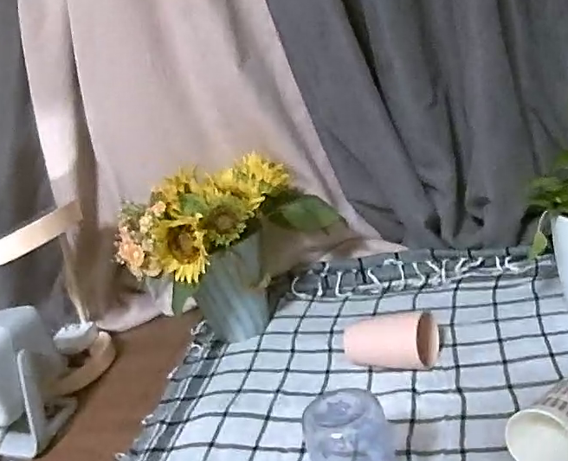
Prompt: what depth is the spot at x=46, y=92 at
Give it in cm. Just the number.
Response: 92

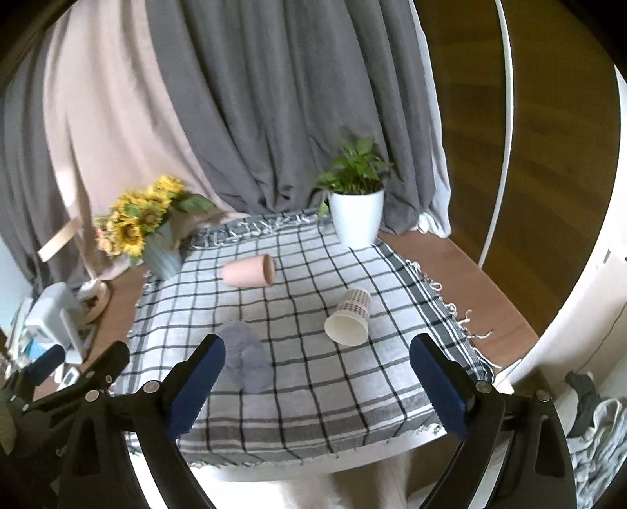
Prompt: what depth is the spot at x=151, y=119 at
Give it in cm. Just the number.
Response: 44

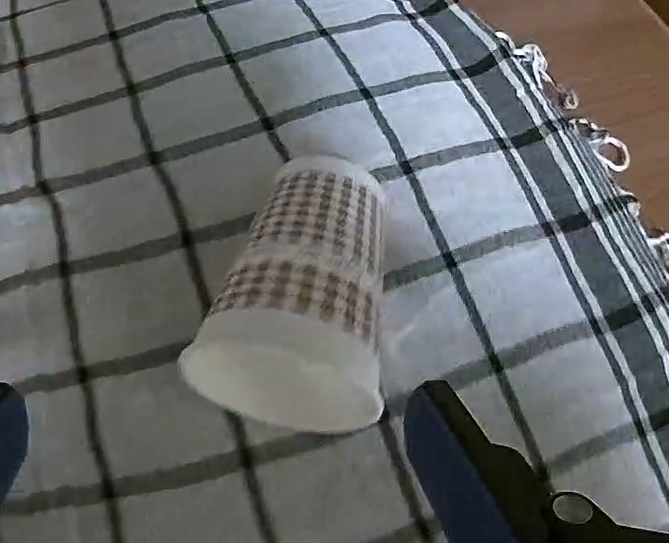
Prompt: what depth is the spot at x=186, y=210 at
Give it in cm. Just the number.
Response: 27

